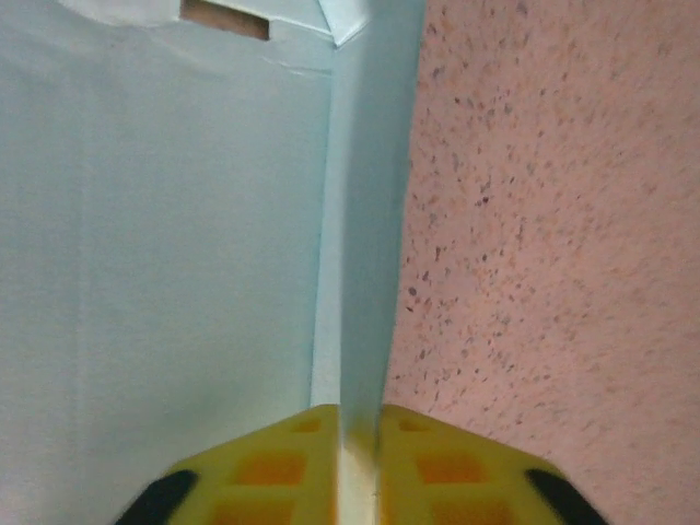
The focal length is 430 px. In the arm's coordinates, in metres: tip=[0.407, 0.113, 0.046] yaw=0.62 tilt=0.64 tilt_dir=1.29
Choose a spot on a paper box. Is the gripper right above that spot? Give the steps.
Paper box: pixel (164, 273)
Where the gripper would land: (296, 380)
Gap right in the picture: about -0.034 m
Gap up in the picture: about 0.033 m
Picture right, in the arm's axes = (cos(yaw), sin(yaw)) = (cos(0.62), sin(0.62)) = (0.814, 0.581)
Picture up, in the arm's axes = (-sin(yaw), cos(yaw)) = (-0.581, 0.814)
Move = gap right * picture right + gap up * picture up = -0.034 * (0.814, 0.581) + 0.033 * (-0.581, 0.814) = (-0.047, 0.007) m
Goal = tip + move = (0.407, 0.113) + (-0.047, 0.007) = (0.360, 0.120) m
Distance to move = sqrt((-0.047)^2 + 0.007^2) = 0.048 m
Lined up (within 0.02 m)? 0.048 >= 0.02, so no
